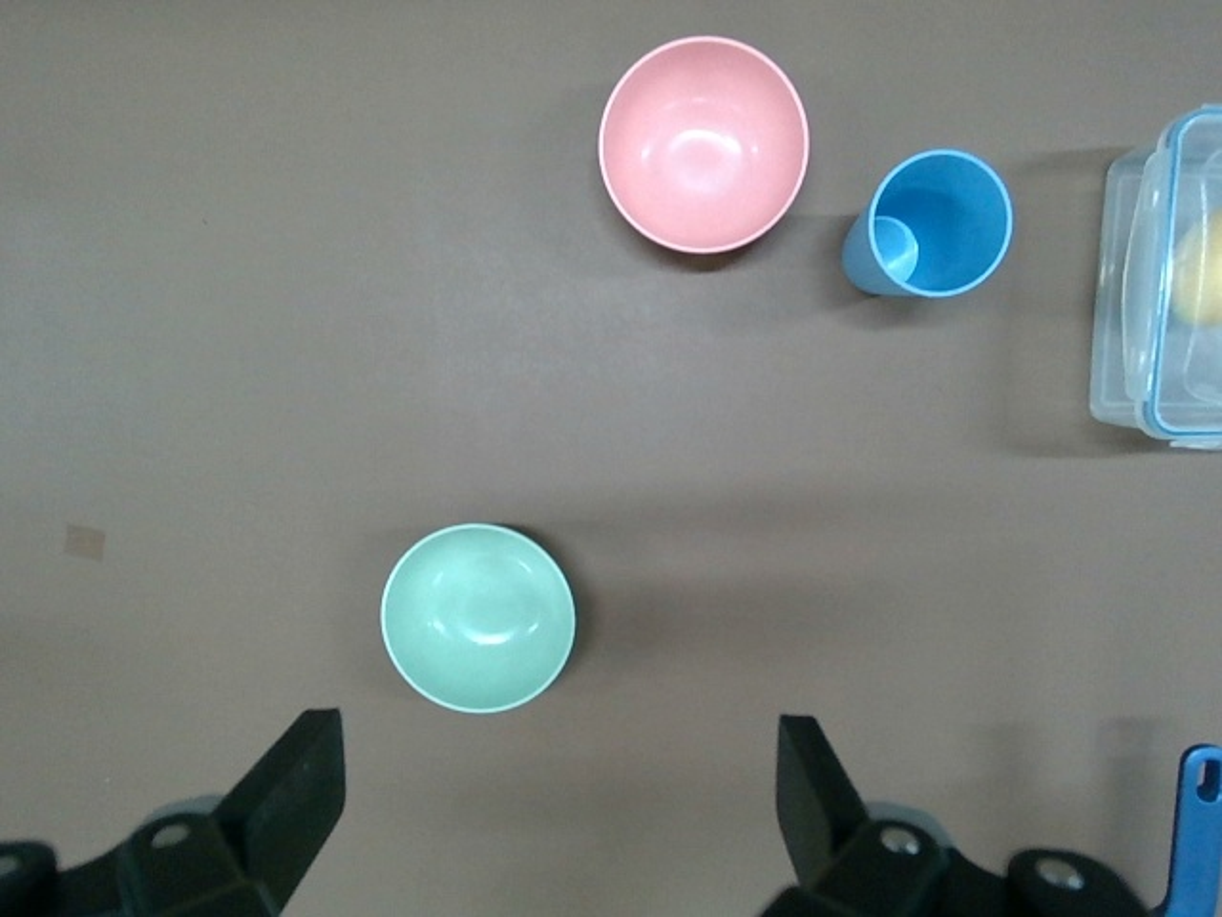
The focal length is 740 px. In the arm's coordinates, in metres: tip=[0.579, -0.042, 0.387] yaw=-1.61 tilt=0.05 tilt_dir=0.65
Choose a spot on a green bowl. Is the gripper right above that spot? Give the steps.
Green bowl: at (478, 618)
Spot straight below the gripper: (611, 498)
Error right in the image ≈ -0.103 m
Error up in the image ≈ -0.088 m
Image right, in the arm's axes = (cos(yaw), sin(yaw)) = (cos(-1.61), sin(-1.61)) = (-0.039, -0.999)
Image up, in the arm's axes = (-sin(yaw), cos(yaw)) = (0.999, -0.039)
Move = error right × image right + error up × image up = -0.103 × (-0.039, -0.999) + (-0.088) × (0.999, -0.039) = (-0.084, 0.106) m
New position = tip + move = (0.579, -0.042) + (-0.084, 0.106) = (0.495, 0.064) m
Length of the move = √((-0.084)² + 0.106²) = 0.135 m
Lined up (within 0.02 m)? 0.135 ≥ 0.02, so no
